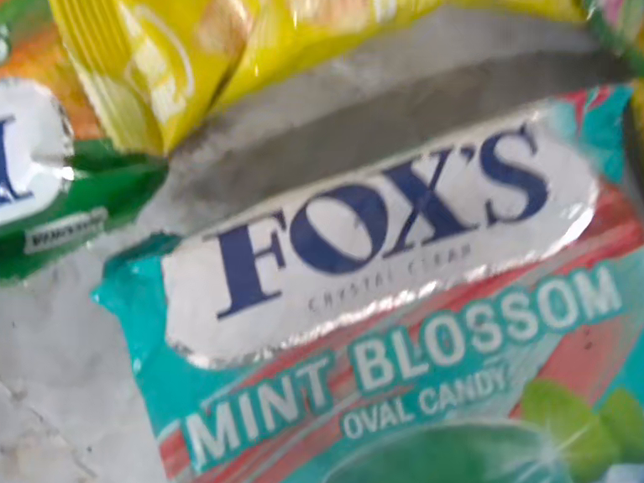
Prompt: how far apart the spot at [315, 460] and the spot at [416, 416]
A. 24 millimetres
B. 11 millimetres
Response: A

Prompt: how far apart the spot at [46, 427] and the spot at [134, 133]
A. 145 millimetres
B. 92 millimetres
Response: B

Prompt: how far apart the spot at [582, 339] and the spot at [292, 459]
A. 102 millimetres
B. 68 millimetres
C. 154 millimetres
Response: B

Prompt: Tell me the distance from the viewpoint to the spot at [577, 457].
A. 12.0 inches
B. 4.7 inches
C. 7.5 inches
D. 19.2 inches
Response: B

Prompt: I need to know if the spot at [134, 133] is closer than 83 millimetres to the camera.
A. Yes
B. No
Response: B

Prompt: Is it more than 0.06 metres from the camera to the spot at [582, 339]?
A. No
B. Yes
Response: B

